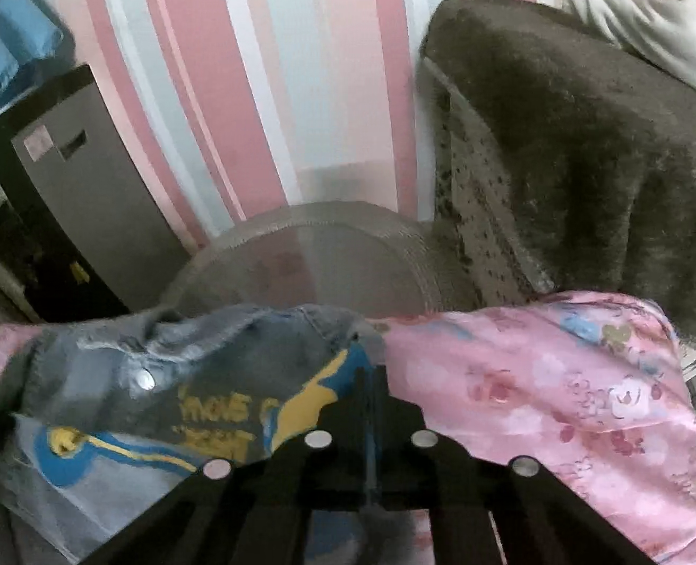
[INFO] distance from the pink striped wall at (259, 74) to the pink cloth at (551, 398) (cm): 61.6
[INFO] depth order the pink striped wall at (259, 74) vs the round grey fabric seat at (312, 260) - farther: round grey fabric seat
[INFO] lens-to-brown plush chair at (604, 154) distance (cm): 14.2
